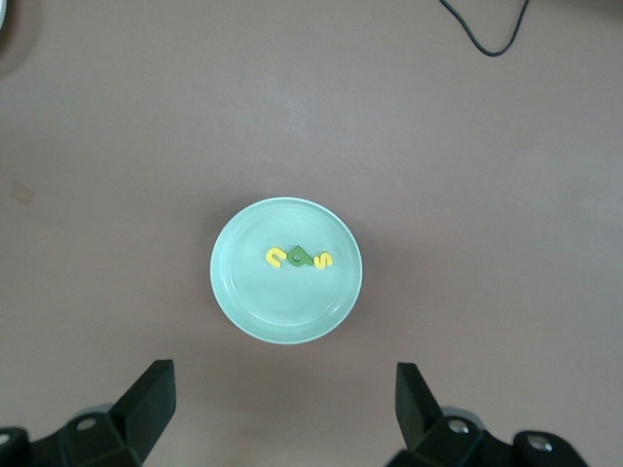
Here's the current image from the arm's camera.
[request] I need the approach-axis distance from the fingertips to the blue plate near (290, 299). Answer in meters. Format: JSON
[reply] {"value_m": 0.347}
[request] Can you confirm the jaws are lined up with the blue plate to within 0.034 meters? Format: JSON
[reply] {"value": false}
